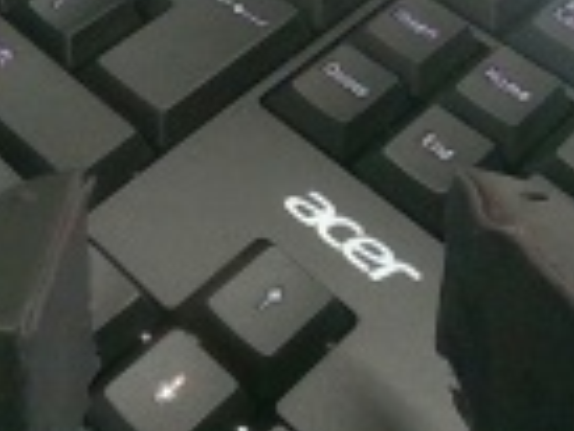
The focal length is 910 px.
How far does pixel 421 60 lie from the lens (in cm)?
15.4

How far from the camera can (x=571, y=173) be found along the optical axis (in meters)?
0.14

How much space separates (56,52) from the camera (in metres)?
0.15

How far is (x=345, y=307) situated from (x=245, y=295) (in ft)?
0.05

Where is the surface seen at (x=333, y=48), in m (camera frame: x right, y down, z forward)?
(0.008, -0.029, 0.159)

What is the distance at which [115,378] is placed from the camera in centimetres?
12.2

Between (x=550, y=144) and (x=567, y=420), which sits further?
(x=550, y=144)

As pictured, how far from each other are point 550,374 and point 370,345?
0.05 meters

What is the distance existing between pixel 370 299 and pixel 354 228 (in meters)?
0.01

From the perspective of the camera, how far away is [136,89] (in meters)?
0.15

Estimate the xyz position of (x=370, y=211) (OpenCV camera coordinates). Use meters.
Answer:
(0.012, -0.001, 0.142)

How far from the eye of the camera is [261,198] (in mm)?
142

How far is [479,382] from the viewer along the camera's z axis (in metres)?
0.09

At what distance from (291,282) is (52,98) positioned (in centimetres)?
5.0

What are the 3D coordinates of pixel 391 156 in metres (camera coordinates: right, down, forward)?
(0.016, -0.009, 0.144)

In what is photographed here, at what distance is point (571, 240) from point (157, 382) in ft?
0.19

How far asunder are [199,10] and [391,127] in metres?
0.04

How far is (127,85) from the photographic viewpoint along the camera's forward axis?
0.15 meters

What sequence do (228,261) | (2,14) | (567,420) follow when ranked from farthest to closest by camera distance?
(2,14)
(228,261)
(567,420)

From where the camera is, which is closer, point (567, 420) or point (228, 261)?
point (567, 420)

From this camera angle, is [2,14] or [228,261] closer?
[228,261]

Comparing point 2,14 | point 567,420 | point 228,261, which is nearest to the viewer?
point 567,420

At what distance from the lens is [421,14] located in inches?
6.36
